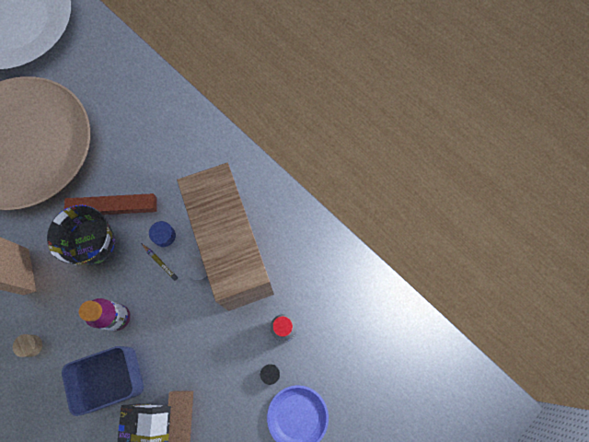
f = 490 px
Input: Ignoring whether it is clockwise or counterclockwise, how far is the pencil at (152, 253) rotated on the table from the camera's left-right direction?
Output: around 44°
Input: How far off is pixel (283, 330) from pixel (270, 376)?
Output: around 10cm
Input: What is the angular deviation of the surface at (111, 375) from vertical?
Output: around 90°
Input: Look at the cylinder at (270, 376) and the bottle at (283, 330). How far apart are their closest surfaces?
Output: around 4cm
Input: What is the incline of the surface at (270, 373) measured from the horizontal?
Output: around 0°
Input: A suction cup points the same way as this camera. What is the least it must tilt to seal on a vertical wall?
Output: around 74°
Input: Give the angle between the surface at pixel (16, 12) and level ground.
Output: around 0°
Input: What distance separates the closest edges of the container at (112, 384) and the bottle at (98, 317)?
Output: around 3cm
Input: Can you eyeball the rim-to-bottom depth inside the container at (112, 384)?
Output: around 5cm
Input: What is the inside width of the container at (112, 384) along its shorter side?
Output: around 8cm
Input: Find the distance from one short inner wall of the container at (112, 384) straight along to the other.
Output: around 10cm
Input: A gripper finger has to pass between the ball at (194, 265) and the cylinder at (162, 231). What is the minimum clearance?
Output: around 5cm
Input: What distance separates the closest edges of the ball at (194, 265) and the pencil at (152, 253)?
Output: around 2cm
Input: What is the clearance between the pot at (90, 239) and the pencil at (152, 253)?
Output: around 5cm
